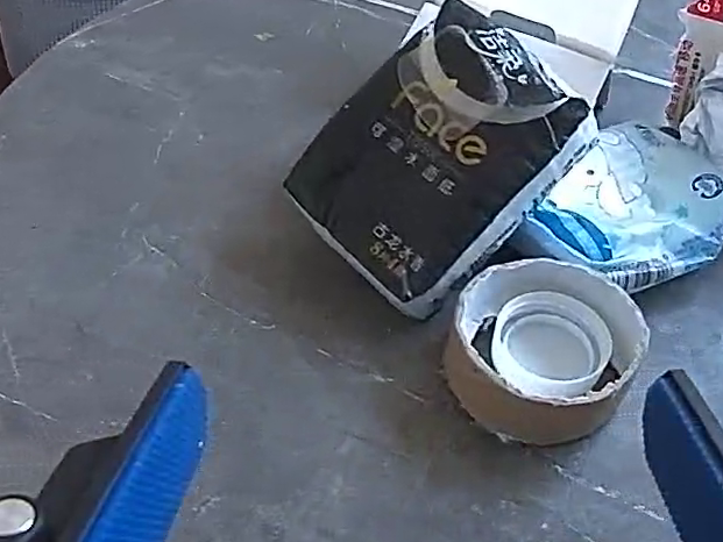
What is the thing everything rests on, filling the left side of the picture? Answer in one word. Table
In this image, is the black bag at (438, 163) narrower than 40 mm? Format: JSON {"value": false}
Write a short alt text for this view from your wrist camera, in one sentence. Blue-tipped gripper jaws reach over a grey table holding soft packs and a cardboard ring with a white round lid-like piece inside.
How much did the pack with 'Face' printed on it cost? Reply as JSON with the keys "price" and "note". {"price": null, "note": "The photo doesn't show what the pack cost, so I can't tell."}
